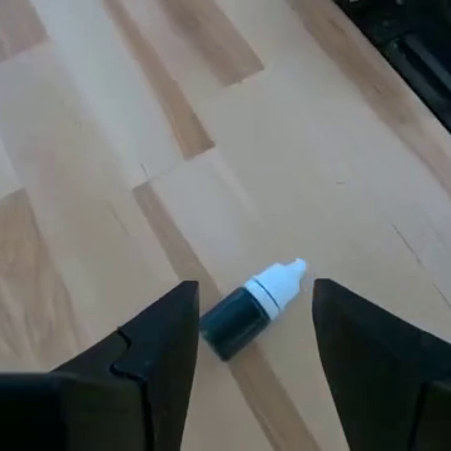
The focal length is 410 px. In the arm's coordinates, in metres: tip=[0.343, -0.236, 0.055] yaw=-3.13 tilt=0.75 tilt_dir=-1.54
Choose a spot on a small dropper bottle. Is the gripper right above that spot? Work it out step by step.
Small dropper bottle: pixel (234, 321)
Spot straight below the gripper: (252, 327)
Error right in the picture: about -0.006 m
Error up in the picture: about 0.002 m
Picture right, in the arm's axes = (cos(yaw), sin(yaw)) = (cos(-3.13), sin(-3.13)) = (-1.000, -0.012)
Picture up, in the arm's axes = (-sin(yaw), cos(yaw)) = (0.012, -1.000)
Move = error right * picture right + error up * picture up = -0.006 * (-1.000, -0.012) + 0.002 * (0.012, -1.000) = (0.006, -0.002) m
Goal = tip + move = (0.343, -0.236) + (0.006, -0.002) = (0.349, -0.238) m
Distance to move = sqrt(0.006^2 + (-0.002)^2) = 0.006 m
Lined up (within 0.02 m)? 0.006 < 0.02, so yes
